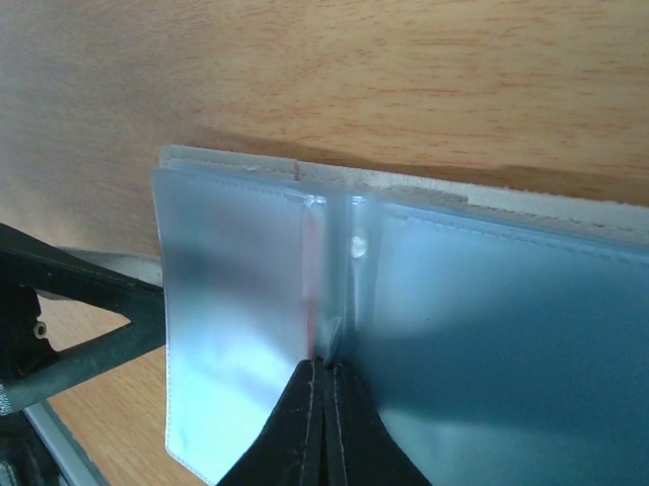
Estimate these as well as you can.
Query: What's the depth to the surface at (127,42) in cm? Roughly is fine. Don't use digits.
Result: fourteen centimetres
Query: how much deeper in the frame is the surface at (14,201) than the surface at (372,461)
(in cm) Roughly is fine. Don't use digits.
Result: twenty-one centimetres
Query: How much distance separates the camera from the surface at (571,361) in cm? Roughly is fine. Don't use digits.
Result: six centimetres
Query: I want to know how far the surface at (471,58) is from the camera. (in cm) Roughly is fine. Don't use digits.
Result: seven centimetres
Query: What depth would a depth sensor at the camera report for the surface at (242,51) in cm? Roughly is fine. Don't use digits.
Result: ten centimetres
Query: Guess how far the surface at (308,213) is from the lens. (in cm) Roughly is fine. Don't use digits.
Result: nine centimetres
